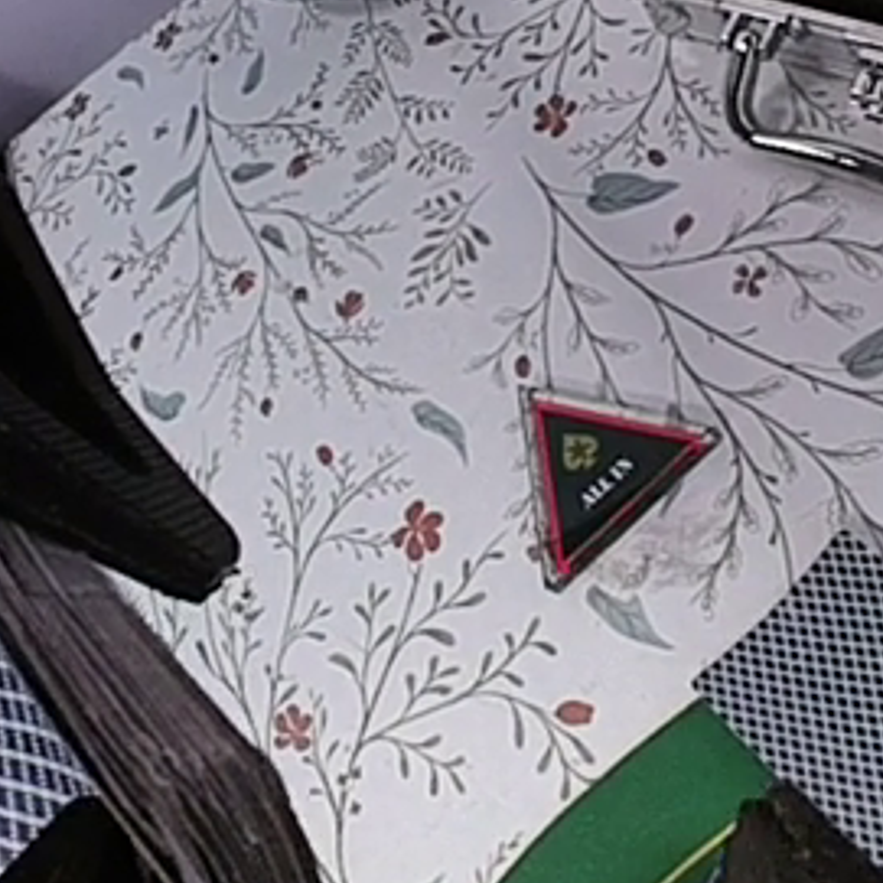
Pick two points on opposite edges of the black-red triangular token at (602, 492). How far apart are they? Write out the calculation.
Physical size: about 5.0 cm
Edges: (585, 568), (620, 412)
Size in the image = sqrt((620 - 585)^2 + (568 - 412)^2) = 160 px
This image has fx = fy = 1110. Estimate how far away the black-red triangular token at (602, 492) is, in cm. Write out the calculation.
Distance from the camera = focal length * physical size / size in the image = 1110 * 5.0 / 160 = 34.7 cm
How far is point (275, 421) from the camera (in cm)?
40.5
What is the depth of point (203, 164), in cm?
50.0
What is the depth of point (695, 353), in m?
0.34
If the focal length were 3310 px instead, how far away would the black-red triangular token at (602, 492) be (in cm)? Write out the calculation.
Distance from the camera = focal length * physical size / size in the image = 3310 * 5.0 / 160 = 103.4 cm
